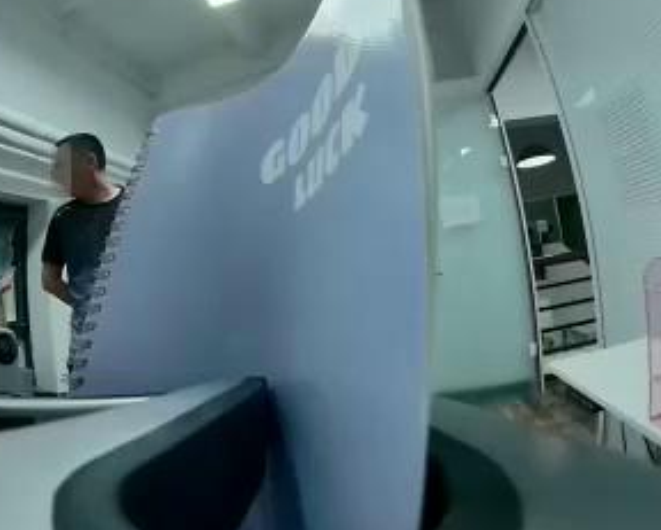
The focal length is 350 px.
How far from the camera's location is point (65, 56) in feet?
6.193

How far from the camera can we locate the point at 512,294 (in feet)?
7.722

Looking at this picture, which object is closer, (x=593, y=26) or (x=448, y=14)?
(x=593, y=26)

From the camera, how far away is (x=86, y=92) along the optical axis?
2156 mm

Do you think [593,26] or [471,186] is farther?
[471,186]

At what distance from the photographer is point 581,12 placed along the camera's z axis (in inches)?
41.99

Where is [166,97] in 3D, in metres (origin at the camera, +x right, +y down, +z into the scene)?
(-1.640, -1.652, 2.969)

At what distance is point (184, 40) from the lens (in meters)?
2.543

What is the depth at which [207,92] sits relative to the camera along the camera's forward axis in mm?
2888

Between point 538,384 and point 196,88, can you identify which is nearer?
point 538,384

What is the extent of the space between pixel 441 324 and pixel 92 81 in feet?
10.959

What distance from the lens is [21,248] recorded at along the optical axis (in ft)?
6.334

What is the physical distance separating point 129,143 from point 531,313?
3602 millimetres

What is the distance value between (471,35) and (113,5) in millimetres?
2826

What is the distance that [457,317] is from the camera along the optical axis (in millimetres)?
2413

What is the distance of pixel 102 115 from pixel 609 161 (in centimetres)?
339.7

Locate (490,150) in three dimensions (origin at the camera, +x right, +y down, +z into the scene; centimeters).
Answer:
(119.4, -81.6, 237.3)

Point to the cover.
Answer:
[283,301]
